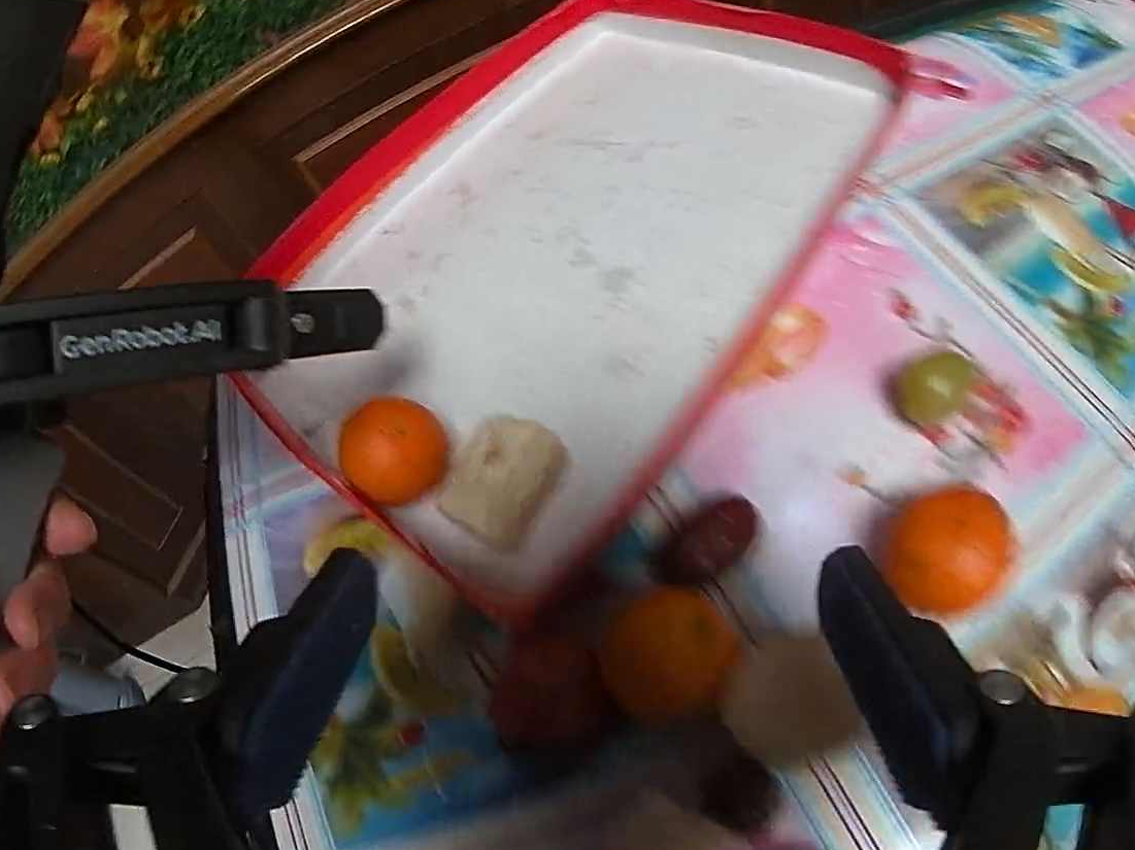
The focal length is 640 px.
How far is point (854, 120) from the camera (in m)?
0.258
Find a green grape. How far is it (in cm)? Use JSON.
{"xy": [937, 385], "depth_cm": 16.6}
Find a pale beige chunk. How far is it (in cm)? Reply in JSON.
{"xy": [504, 481], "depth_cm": 17.2}
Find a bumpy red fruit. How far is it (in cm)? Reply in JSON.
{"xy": [545, 689], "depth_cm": 13.9}
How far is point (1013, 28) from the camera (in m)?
0.282
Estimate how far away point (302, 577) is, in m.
0.191
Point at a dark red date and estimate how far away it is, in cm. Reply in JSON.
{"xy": [710, 535], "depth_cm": 16.2}
